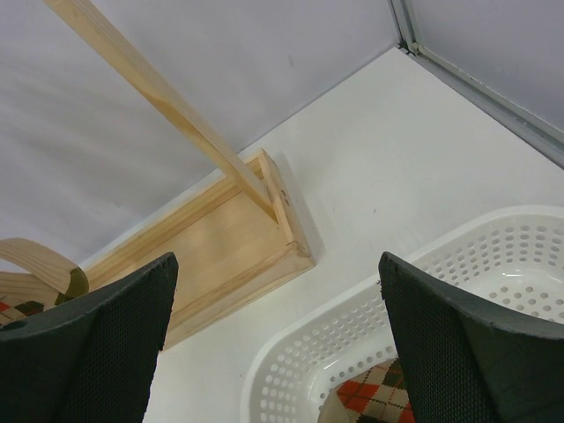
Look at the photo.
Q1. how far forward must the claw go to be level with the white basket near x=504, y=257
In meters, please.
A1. Close to 0.102 meters.

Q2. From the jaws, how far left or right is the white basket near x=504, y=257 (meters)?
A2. That's 0.224 meters right.

